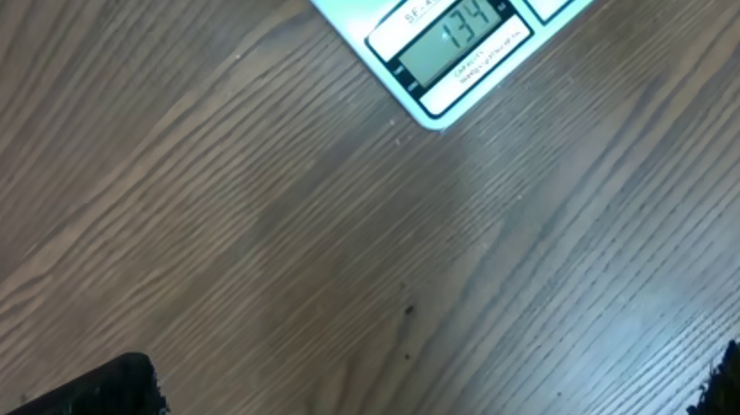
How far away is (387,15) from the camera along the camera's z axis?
0.280 meters

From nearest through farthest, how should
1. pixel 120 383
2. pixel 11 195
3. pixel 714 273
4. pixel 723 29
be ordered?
1. pixel 120 383
2. pixel 723 29
3. pixel 714 273
4. pixel 11 195

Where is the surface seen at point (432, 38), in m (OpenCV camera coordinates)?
(0.031, -0.084, 0.283)

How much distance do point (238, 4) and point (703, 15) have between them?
0.246 meters

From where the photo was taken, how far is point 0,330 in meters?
0.348

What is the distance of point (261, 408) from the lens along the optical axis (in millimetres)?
342

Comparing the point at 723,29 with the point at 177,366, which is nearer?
the point at 723,29

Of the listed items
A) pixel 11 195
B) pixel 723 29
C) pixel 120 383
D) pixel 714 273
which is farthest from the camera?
pixel 11 195

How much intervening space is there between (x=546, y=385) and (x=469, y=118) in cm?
15.9

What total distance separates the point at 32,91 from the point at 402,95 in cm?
19.5

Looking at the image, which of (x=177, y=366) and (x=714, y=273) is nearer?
(x=714, y=273)

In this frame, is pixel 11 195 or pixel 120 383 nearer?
pixel 120 383

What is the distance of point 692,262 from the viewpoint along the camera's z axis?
306 mm

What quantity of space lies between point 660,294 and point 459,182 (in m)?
0.132

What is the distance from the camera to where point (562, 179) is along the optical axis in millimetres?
306

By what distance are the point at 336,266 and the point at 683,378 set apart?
210 mm

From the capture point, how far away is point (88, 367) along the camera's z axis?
0.347 m

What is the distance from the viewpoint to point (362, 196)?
1.041 feet

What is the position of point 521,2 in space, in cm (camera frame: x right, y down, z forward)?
(7.6, -10.2, 27.8)

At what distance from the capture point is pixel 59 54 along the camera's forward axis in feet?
1.049

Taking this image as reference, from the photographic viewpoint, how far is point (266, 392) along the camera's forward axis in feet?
1.117

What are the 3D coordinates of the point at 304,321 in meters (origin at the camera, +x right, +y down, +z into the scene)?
(-0.035, 0.063, 0.332)

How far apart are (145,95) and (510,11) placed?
7.69 inches
